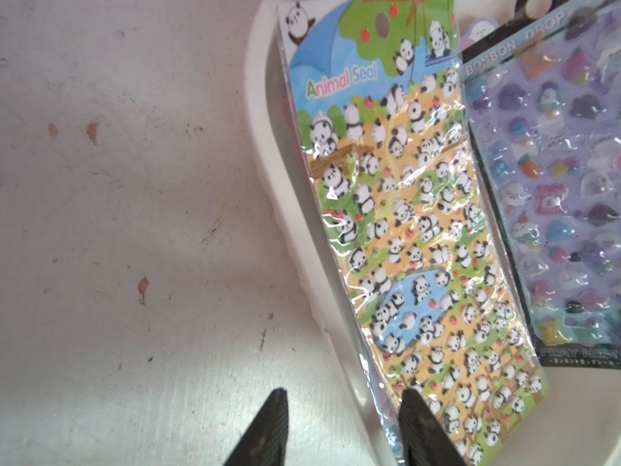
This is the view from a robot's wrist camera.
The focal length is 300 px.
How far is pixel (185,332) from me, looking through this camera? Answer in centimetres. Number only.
13.8
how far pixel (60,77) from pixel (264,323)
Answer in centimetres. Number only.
12.7
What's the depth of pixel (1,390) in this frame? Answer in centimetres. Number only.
12.0
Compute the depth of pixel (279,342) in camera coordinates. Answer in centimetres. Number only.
15.1
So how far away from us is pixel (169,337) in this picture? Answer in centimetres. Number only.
13.7
